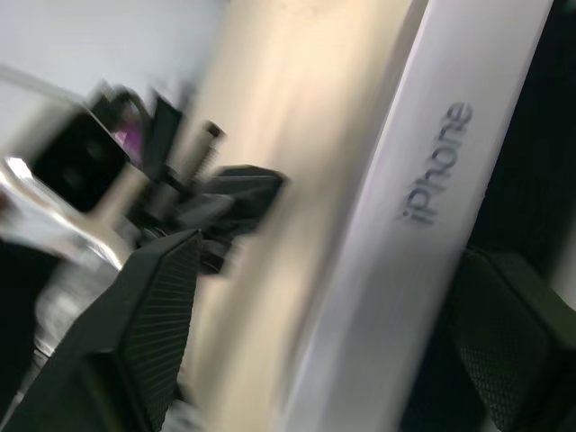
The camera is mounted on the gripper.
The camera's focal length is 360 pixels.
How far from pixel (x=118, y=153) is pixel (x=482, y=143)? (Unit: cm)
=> 15.9cm
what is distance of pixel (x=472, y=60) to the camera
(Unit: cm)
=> 7.9cm
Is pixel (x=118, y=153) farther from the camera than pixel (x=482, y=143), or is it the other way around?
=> pixel (x=118, y=153)
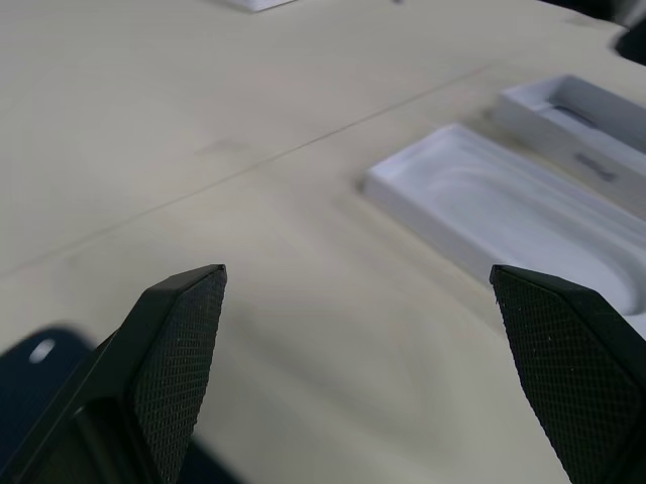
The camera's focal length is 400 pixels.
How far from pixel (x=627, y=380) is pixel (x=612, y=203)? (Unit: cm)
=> 26.3cm
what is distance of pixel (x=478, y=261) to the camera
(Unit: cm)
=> 21.7cm
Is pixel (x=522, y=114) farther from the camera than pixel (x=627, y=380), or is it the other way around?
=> pixel (x=522, y=114)
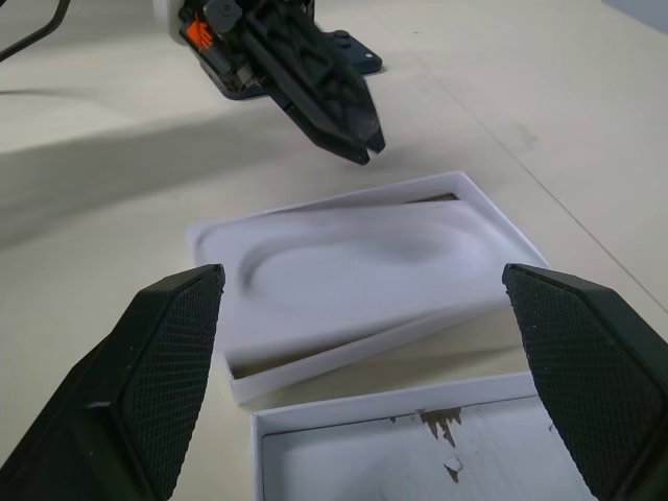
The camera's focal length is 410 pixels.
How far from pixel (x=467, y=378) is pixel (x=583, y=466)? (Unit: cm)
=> 12.8cm
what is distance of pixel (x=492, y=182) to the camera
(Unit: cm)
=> 30.0cm
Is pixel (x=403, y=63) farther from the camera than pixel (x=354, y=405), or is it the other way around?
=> pixel (x=403, y=63)
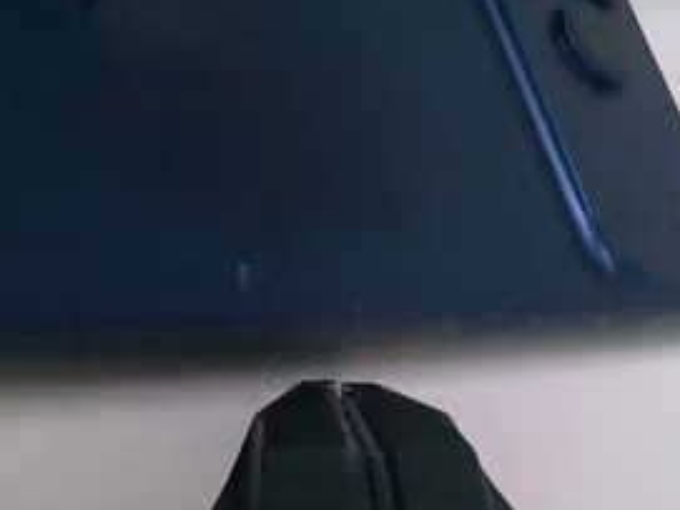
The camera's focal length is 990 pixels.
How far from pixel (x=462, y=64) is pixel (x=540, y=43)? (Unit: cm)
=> 2.0cm
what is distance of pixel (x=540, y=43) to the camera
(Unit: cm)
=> 16.0cm
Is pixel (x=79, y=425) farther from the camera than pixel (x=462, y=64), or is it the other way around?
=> pixel (x=462, y=64)
